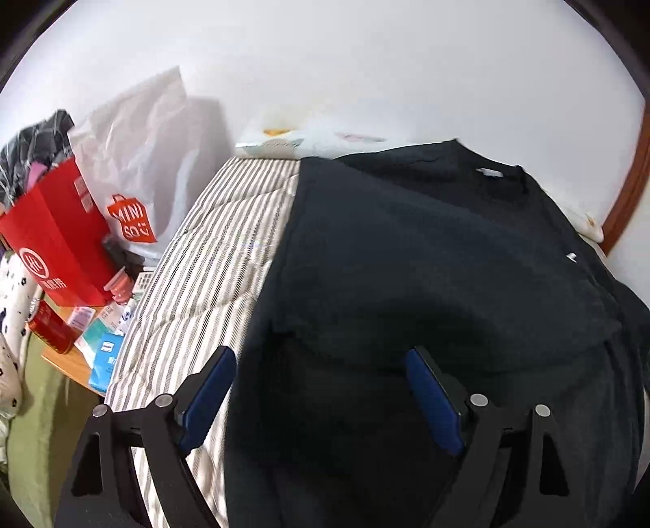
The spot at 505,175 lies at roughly 302 millimeters from the camera.
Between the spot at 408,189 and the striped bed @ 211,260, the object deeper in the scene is the spot at 408,189.
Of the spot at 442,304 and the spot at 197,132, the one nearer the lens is the spot at 442,304.
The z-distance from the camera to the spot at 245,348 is 141 millimeters.
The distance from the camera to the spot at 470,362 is 147 millimeters.
